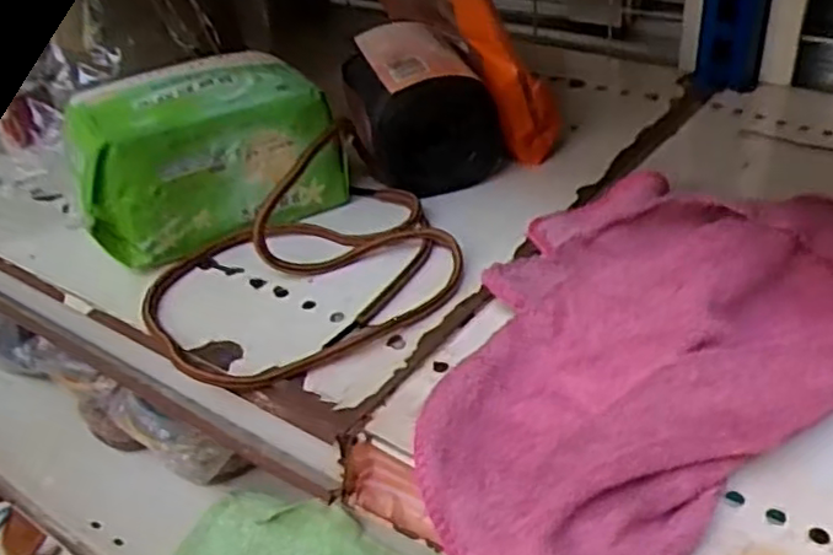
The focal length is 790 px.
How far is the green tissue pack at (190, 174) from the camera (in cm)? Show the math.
Endpoints: (75, 193), (330, 109)
Real size ~ 13.1 cm
Size in the image = sqrt((330 - 75)**2 + (193 - 109)**2) = 268 px
Depth = focal length * real size / size in the image = 790 * 13.1 / 268 = 38.6 cm
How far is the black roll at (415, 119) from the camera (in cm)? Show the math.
Endpoints: (395, 20), (448, 193)
Real size ~ 9.3 cm
Size in the image = sqrt((448 - 395)**2 + (193 - 20)**2) = 181 px
Depth = focal length * real size / size in the image = 790 * 9.3 / 181 = 40.6 cm
